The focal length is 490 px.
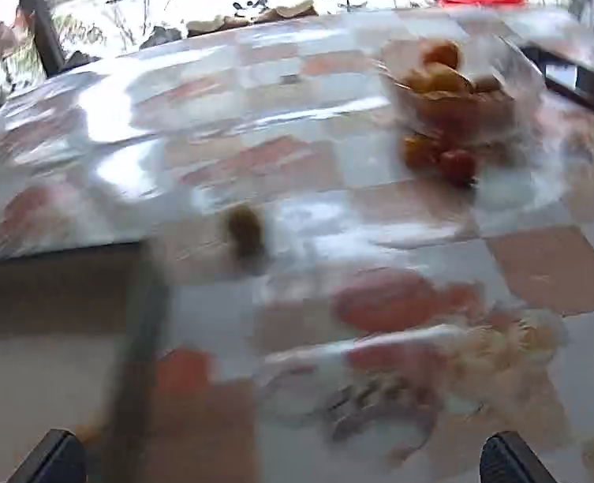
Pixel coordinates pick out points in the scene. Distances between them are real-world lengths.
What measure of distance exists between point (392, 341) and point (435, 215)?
0.308 feet

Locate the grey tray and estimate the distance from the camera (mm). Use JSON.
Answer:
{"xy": [1, 339], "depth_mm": 244}

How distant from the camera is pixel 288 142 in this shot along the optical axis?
361mm

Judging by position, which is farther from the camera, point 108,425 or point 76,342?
point 76,342

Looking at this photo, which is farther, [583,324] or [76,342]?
[76,342]

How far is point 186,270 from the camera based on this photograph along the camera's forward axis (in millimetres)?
272

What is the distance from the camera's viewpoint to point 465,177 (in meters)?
0.289

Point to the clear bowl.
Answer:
(459,105)

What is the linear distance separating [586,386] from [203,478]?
0.565 ft

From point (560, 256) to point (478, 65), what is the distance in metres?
0.207

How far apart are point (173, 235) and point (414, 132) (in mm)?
191

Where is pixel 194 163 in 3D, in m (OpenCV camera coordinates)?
(-0.076, -0.059, 0.357)

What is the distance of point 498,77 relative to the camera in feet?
1.201

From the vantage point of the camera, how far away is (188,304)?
25.2cm

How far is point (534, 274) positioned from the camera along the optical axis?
0.238 metres

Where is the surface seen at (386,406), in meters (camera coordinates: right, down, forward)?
(0.038, 0.068, 0.194)

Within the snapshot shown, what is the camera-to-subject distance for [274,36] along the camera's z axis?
55.9cm

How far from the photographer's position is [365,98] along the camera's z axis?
1.327 feet

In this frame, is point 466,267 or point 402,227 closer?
point 466,267
